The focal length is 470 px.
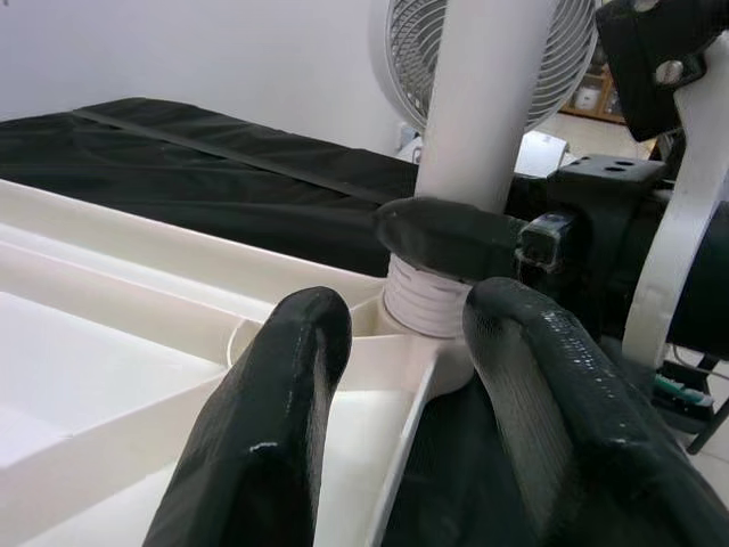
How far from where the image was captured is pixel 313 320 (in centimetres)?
8.1

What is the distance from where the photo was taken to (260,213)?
34.1cm

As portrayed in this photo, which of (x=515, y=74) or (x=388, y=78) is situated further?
(x=388, y=78)

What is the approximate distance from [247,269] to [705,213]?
8.13 inches

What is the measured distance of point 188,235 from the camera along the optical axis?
25.5cm

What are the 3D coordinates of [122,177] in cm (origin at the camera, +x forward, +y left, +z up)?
(36.7, 19.9, 7.6)

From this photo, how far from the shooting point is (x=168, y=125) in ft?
1.580

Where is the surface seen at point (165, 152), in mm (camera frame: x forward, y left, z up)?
(424, 189, 111)

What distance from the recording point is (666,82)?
0.384 ft

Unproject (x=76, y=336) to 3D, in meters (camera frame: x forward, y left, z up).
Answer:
(0.227, 0.146, -0.033)

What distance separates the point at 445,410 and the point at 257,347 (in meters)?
0.160

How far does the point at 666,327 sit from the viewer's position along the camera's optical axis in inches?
4.34

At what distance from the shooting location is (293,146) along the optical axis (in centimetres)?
47.0

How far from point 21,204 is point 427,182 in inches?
10.31

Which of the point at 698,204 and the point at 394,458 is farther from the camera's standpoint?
the point at 394,458

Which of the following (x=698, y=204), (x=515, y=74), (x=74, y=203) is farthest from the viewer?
(x=74, y=203)

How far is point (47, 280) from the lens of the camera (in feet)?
0.789

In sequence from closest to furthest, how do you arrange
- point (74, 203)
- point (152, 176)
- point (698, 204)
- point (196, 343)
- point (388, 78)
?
point (698, 204), point (196, 343), point (74, 203), point (152, 176), point (388, 78)

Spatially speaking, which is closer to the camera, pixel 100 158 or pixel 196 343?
pixel 196 343

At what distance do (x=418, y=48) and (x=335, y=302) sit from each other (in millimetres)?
515

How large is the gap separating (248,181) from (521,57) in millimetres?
277

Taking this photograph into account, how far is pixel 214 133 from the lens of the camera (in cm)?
47.8

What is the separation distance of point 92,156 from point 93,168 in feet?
0.095
